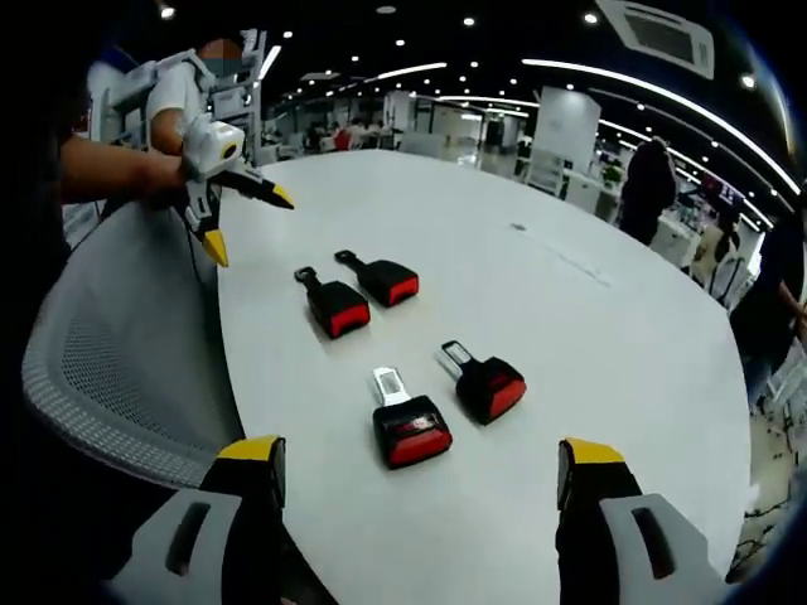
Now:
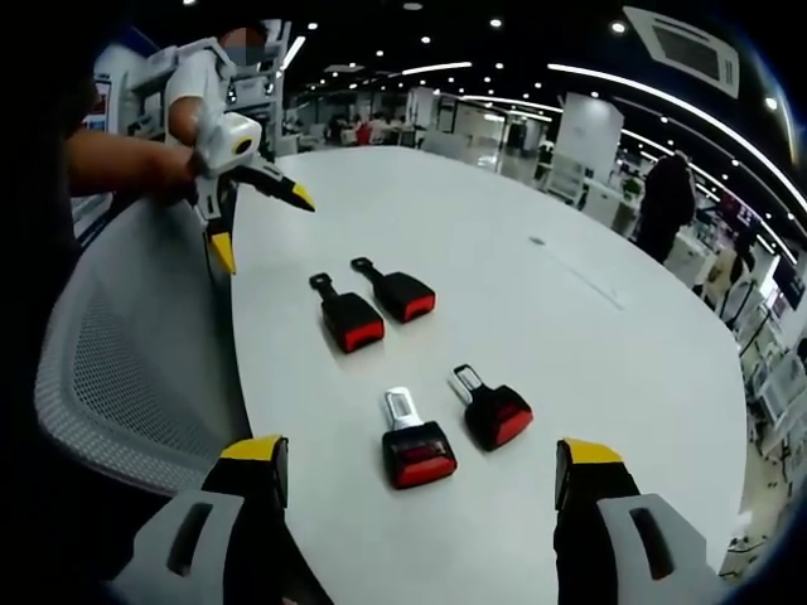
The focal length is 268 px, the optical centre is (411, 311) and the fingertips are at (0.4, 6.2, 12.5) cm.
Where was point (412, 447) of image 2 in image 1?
[404, 422]
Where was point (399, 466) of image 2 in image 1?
[391, 443]
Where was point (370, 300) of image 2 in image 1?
[354, 287]
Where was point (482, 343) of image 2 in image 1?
[469, 321]
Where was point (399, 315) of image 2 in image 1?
[383, 300]
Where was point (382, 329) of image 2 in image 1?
[367, 313]
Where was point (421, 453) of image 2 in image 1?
[414, 427]
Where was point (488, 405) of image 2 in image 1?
[479, 377]
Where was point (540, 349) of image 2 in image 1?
[528, 325]
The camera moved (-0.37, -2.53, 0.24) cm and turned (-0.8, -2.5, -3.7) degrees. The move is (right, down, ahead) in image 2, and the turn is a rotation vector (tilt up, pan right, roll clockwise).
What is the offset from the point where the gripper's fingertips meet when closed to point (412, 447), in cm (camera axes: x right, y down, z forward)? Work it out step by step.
In image 1: (404, 422)
Lens distortion: too large to triangulate
Estimated depth ~ 18.6 cm
Right of the camera ~ 0.1 cm
Down from the camera ~ 10.4 cm
From the fingertips = (right, down, depth) - fingertips = (0.1, 10.4, 18.6) - (0.4, 6.2, 12.5) = (-0.3, 4.2, 6.1) cm
Would closing now pinch that exact spot? no
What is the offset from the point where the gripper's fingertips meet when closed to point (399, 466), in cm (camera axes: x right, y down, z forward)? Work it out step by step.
In image 1: (391, 443)
Lens distortion: too large to triangulate
Estimated depth ~ 17.6 cm
Right of the camera ~ -0.9 cm
Down from the camera ~ 11.6 cm
From the fingertips = (right, down, depth) - fingertips = (-0.9, 11.6, 17.6) - (0.4, 6.2, 12.5) = (-1.3, 5.4, 5.1) cm
Would closing now pinch that exact spot? no
